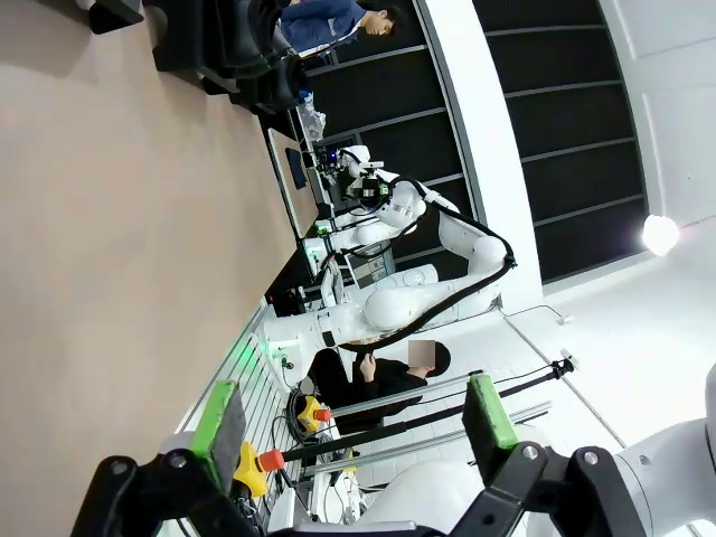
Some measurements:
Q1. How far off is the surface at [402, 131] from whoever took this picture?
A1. About 476 cm

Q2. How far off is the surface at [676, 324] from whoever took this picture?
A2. About 313 cm

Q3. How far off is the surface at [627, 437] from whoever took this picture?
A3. About 231 cm

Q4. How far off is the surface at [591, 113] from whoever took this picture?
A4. About 421 cm

